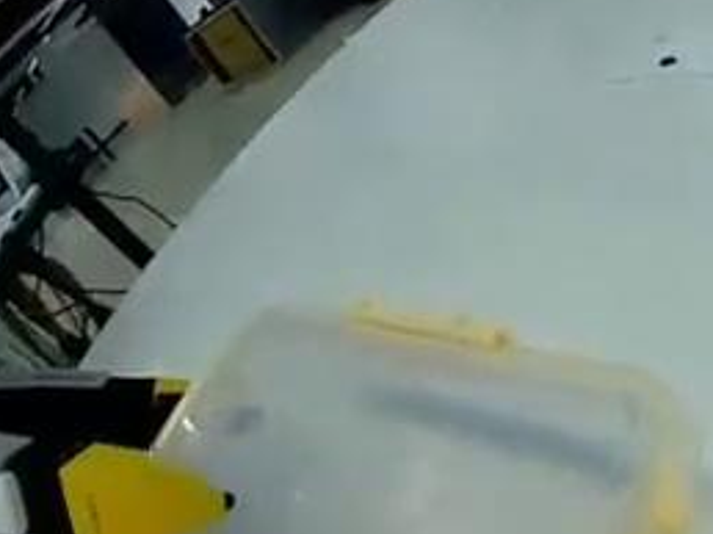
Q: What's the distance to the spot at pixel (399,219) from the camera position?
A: approx. 0.357 meters
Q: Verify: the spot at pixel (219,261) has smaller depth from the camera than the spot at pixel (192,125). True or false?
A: true
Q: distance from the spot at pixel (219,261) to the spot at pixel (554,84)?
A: approx. 0.301 meters
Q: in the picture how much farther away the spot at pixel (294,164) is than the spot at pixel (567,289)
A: approx. 0.302 meters
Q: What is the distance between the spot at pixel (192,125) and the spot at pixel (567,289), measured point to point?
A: approx. 4.914 meters
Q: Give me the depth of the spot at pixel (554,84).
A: approx. 0.363 meters
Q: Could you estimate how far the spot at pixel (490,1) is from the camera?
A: approx. 0.571 meters
